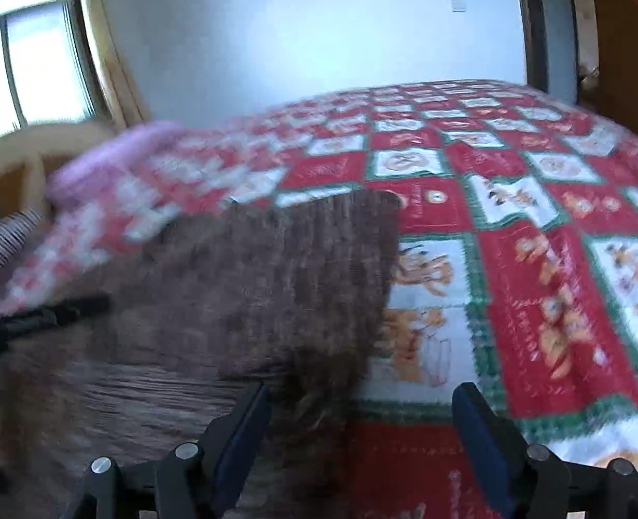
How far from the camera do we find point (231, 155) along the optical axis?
598 mm

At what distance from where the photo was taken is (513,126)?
0.41 m

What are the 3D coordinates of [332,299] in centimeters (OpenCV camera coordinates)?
(0.8, 2.2, 17.6)

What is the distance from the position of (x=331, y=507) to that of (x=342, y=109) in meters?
0.78

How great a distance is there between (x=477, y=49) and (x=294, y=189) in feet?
6.66

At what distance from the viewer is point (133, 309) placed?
235 millimetres

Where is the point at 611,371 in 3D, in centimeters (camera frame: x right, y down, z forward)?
(12.9, 4.5, 8.9)

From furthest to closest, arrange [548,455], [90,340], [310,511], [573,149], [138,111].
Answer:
[138,111] > [573,149] > [90,340] > [310,511] > [548,455]

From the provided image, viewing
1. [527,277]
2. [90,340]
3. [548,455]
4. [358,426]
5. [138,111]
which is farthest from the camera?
[138,111]

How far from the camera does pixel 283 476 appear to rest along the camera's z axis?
103 mm

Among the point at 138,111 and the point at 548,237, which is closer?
the point at 548,237

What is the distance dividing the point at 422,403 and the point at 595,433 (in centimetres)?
8.1

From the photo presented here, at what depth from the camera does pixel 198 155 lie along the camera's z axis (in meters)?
0.70

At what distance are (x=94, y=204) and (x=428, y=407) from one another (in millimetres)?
988

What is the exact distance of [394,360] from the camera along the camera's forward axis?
0.475 ft

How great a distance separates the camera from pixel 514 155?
315 millimetres

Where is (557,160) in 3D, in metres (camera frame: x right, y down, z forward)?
(0.278, -0.132, 0.290)

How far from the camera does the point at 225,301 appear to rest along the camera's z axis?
200 mm

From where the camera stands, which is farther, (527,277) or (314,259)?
(314,259)

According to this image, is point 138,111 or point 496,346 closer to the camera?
point 496,346

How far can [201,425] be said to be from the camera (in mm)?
133

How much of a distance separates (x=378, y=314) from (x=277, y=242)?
4.10 inches

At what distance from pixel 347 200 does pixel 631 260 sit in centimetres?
22.6
